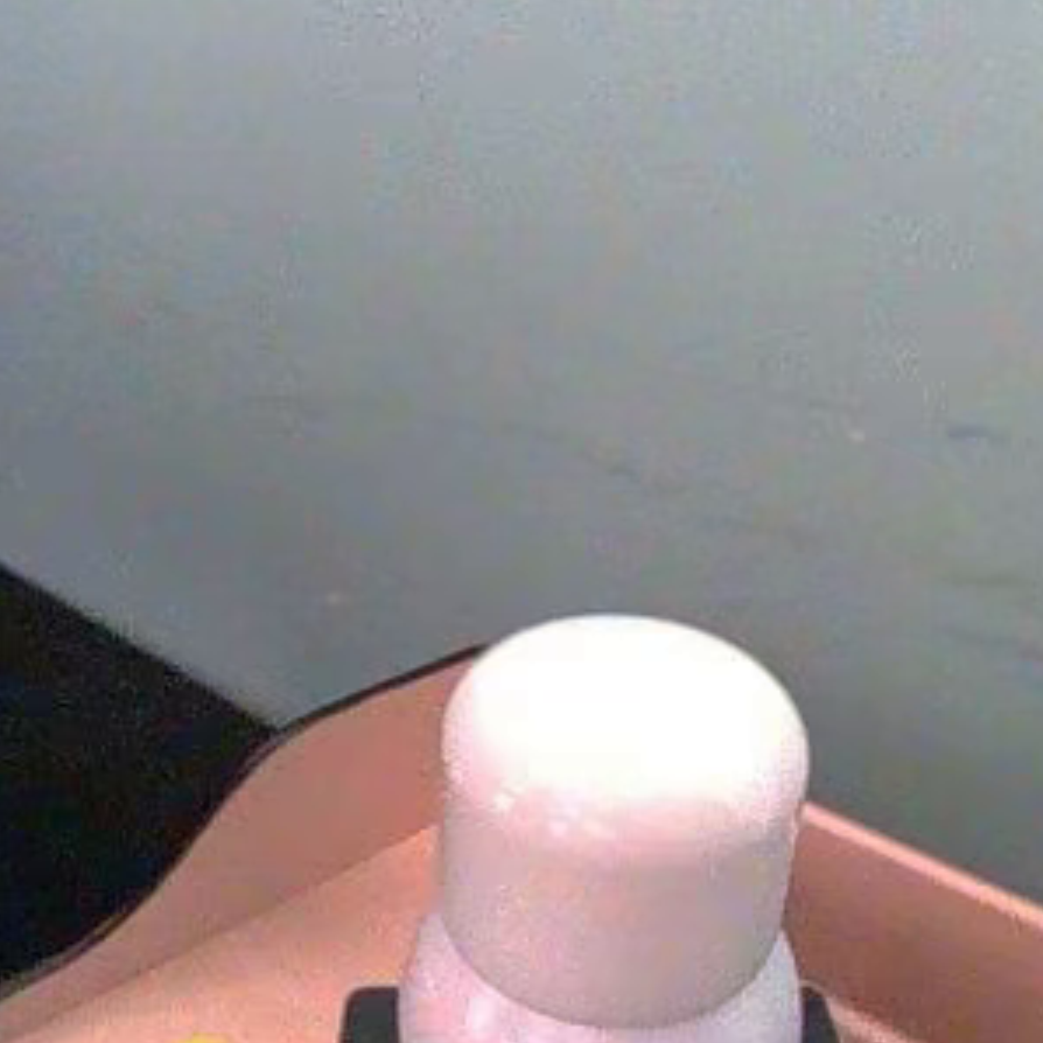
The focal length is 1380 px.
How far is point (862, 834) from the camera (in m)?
0.351
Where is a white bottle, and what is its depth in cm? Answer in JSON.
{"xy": [603, 988], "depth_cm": 12.0}
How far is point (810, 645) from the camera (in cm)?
44.9
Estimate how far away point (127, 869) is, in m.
0.549
